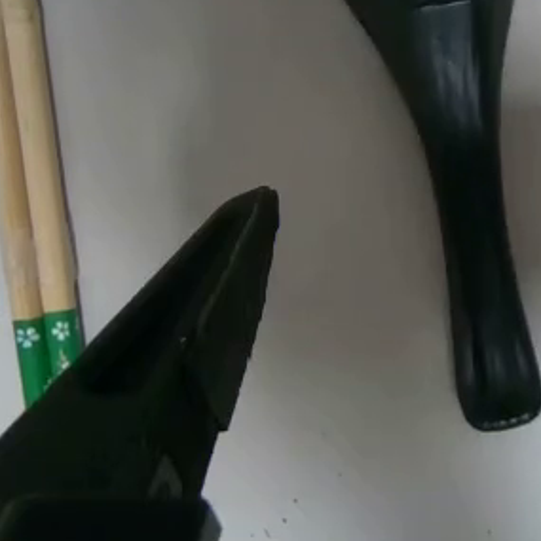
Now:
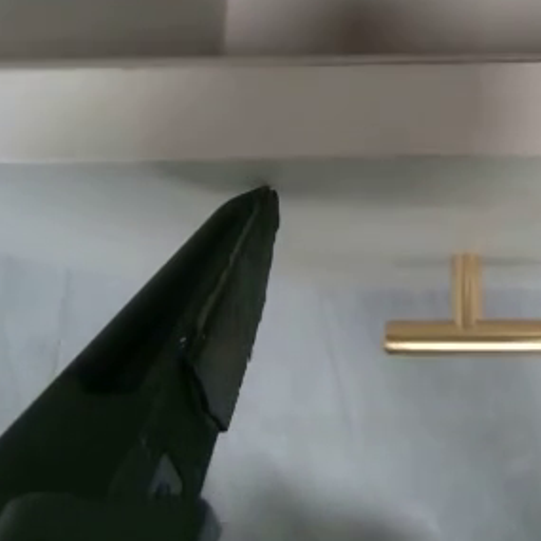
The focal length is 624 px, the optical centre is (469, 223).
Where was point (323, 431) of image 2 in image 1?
hidden
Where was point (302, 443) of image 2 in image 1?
hidden
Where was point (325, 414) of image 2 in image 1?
hidden
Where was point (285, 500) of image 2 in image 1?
hidden
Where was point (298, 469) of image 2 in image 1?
hidden
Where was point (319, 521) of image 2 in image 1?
hidden
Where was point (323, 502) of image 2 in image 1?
hidden
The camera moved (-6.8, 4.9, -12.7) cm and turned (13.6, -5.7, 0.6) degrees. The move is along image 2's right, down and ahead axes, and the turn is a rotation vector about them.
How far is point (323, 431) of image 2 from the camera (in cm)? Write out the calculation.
Same point in image 1: hidden, so can't triangulate
Depth by eye ≈ 66.5 cm
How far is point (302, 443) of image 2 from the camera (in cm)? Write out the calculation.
Same point in image 1: hidden, so can't triangulate
Depth by eye ≈ 66.6 cm
